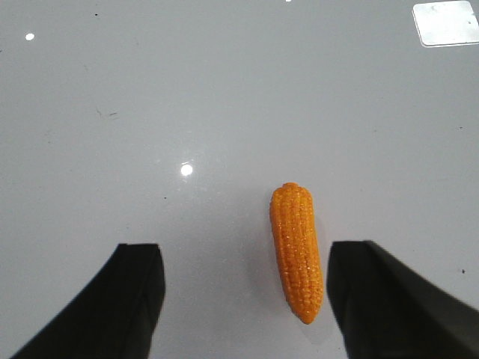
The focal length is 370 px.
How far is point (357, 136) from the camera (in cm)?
45.8
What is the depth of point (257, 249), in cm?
40.4
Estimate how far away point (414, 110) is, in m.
0.467
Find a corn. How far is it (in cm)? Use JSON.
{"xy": [292, 213], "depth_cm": 37.3}
